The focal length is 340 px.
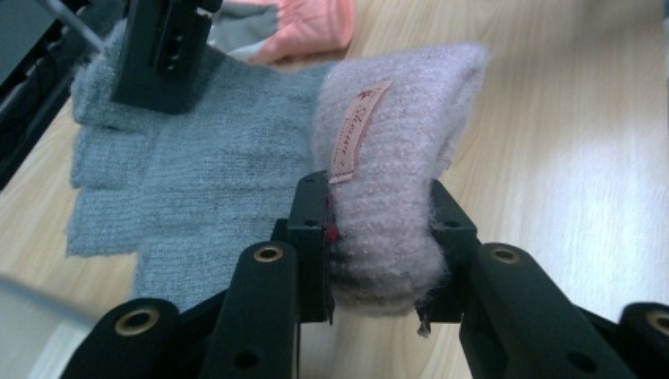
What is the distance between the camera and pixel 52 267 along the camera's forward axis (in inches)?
12.41

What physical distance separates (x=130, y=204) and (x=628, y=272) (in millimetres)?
254

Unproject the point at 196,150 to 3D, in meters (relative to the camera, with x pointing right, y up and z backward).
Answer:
(-0.050, 0.014, -0.124)

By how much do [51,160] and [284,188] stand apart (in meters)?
0.414

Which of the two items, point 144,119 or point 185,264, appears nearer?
point 185,264

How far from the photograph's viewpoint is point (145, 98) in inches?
4.20

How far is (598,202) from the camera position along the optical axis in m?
0.214

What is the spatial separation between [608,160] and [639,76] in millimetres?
74

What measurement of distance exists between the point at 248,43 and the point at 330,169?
28.4 centimetres

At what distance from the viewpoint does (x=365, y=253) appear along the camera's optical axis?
8.0 centimetres

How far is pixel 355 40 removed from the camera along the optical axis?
13.20 inches

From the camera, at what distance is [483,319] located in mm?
66

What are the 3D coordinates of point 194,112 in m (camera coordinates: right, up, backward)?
(-0.056, 0.031, -0.137)

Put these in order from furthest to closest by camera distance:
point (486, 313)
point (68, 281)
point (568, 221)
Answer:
point (68, 281), point (568, 221), point (486, 313)

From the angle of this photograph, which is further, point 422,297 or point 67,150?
point 67,150

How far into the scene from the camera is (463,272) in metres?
0.076

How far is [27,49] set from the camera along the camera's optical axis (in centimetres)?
128.3

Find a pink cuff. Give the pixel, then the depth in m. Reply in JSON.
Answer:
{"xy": [395, 182], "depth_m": 0.083}
